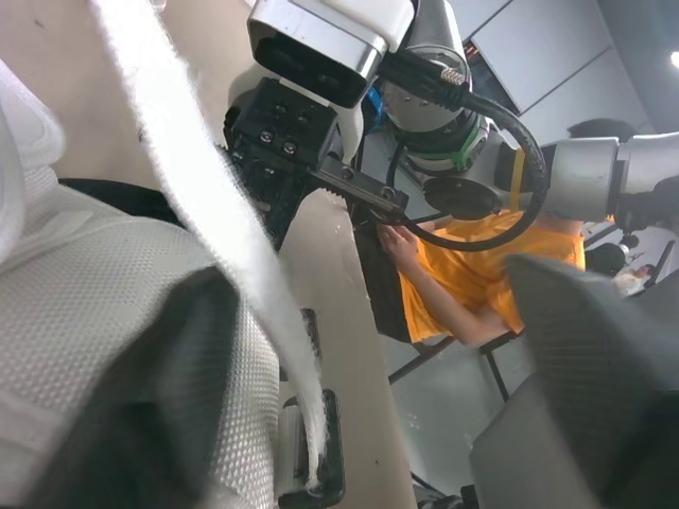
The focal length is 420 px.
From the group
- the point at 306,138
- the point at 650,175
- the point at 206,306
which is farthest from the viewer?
the point at 650,175

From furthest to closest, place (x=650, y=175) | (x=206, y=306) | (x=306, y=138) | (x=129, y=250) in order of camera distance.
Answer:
(x=650, y=175), (x=306, y=138), (x=129, y=250), (x=206, y=306)

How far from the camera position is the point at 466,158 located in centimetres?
31.4

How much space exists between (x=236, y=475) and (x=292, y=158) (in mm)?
122

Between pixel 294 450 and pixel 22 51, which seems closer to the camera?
pixel 294 450

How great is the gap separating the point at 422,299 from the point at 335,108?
2.724 ft

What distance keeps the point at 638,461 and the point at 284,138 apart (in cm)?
15.0

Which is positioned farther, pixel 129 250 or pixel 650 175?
pixel 650 175

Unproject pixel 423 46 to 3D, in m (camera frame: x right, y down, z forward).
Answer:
(0.056, -0.140, 0.281)

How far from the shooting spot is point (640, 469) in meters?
0.06

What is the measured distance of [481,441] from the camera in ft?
0.98

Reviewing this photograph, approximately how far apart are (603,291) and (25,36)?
29.0cm

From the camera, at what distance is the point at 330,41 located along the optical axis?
5.42 inches

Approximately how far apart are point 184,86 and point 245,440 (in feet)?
0.23

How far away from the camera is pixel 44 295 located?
0.300 ft

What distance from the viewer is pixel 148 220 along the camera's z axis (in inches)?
5.59

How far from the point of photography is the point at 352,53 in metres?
0.14

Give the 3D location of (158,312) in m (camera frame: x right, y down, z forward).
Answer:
(-0.031, 0.010, 0.070)

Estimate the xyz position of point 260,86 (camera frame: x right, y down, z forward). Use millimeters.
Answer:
(-33, -69, 173)

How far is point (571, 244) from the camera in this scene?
0.96 m

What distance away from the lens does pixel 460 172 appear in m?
0.33

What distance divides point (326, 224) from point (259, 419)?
0.26m
